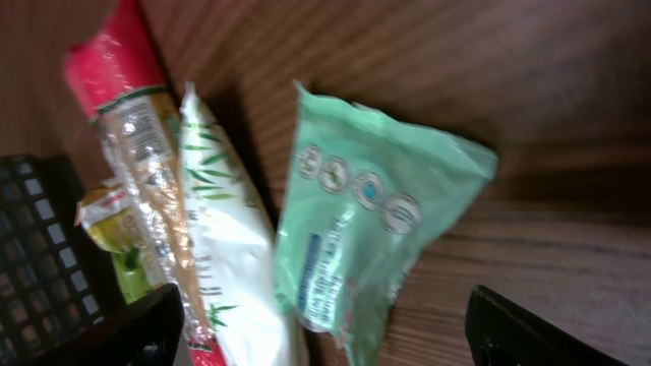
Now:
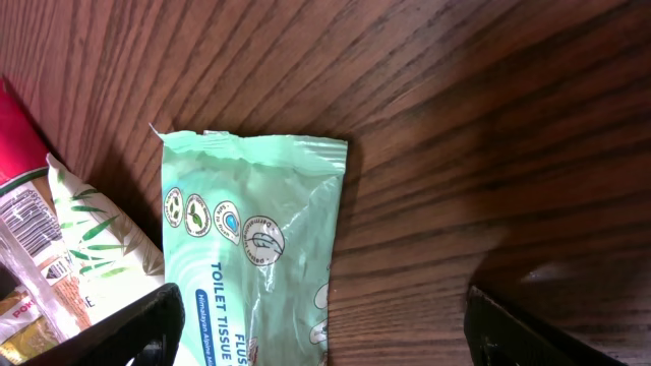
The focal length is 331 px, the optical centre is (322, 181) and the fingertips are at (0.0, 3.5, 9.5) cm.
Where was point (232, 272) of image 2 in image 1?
[352, 229]
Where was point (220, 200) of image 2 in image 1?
[364, 170]
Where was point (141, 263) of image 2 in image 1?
[243, 195]
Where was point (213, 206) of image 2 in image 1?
[355, 173]
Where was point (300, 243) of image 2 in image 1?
[426, 224]
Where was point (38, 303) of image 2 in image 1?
[132, 201]
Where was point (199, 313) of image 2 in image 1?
[307, 253]
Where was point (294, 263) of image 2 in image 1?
[415, 239]
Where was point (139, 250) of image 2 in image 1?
[244, 184]
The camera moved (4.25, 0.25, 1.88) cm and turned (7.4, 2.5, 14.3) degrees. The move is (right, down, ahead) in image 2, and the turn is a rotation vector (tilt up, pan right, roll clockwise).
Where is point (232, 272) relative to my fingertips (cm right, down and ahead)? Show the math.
In image 1: (352, 229)
Lens distortion: small
Without the rotation = (352, 229) rotated by (-7.4, -2.5, -14.3) degrees = (355, 266)
Disparity in x = 355 - 232 = 123 px
Pixels from centre = 355 - 322 = 33 px
Depth = (focal length * move right - pixels from centre * move ahead) / disparity = (331 * 4.25 - 33 * 1.88) / 123 = (1406.75 - 62.04) / 123 = 1344.71 / 123 = 10.9 cm
Right of the camera = (x - centre x) * depth / focal length = (232 - 322) * 10.9 / 331 = -3.0 cm
Down from the camera = (y - centre y) * depth / focal length = (272 - 181) * 10.9 / 331 = 3.0 cm
Offset = (right, down, depth) - fingertips = (-3.0, 3.0, 10.9) - (0.0, 3.5, 9.5) = (-3.0, -0.5, 1.4) cm
Between the fingers? no
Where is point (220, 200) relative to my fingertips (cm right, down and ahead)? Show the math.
In image 1: (364, 170)
Lens distortion: small
Without the rotation = (364, 170) rotated by (-7.4, -2.5, -14.3) degrees = (351, 204)
Disparity in x = 351 - 220 = 131 px
Pixels from centre = 351 - 322 = 29 px
Depth = (focal length * move right - pixels from centre * move ahead) / disparity = (331 * 4.25 - 29 * 1.88) / 131 = (1406.75 - 54.52) / 131 = 1352.23 / 131 = 10.3 cm
Right of the camera = (x - centre x) * depth / focal length = (220 - 322) * 10.3 / 331 = -3.2 cm
Down from the camera = (y - centre y) * depth / focal length = (200 - 181) * 10.3 / 331 = 0.6 cm
Offset = (right, down, depth) - fingertips = (-3.2, 0.6, 10.3) - (0.0, 3.5, 9.5) = (-3.2, -2.9, 0.8) cm
Between the fingers? no
